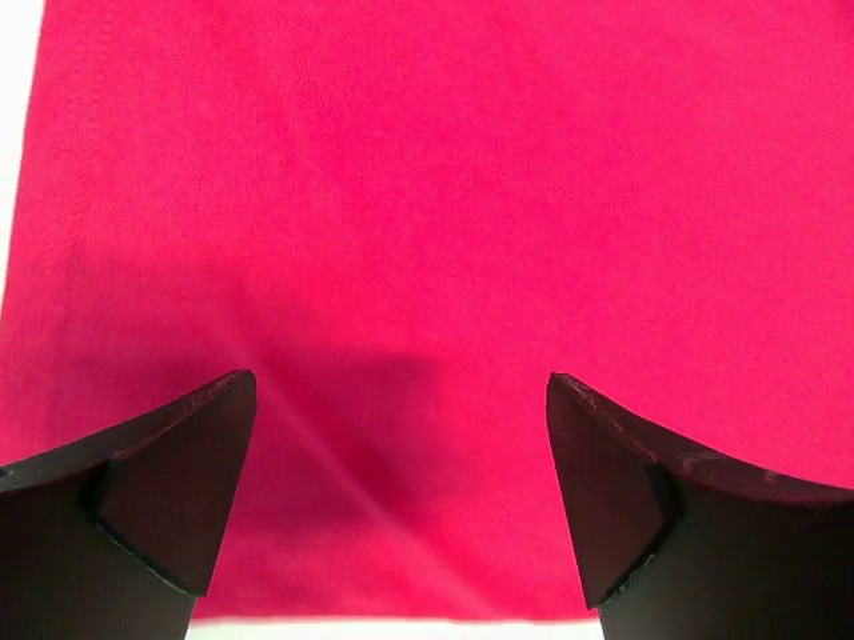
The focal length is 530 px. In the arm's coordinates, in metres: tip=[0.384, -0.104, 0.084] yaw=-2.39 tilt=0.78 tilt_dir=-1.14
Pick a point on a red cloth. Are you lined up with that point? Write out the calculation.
Red cloth: at (404, 210)
Where the gripper would land if lowered straight down: (355, 341)
Gap right in the picture ≈ 0.022 m
Gap up in the picture ≈ 0.052 m
Picture right, in the arm's axes = (cos(yaw), sin(yaw)) = (cos(-2.39), sin(-2.39)) = (-0.731, -0.683)
Picture up, in the arm's axes = (-sin(yaw), cos(yaw)) = (0.683, -0.731)
Move = gap right * picture right + gap up * picture up = 0.022 * (-0.731, -0.683) + 0.052 * (0.683, -0.731) = (0.019, -0.053) m
New position = tip + move = (0.384, -0.104) + (0.019, -0.053) = (0.403, -0.157) m
Distance to move = sqrt(0.019^2 + (-0.053)^2) = 0.056 m
Lined up (within 0.02 m)? 0.056 >= 0.02, so no
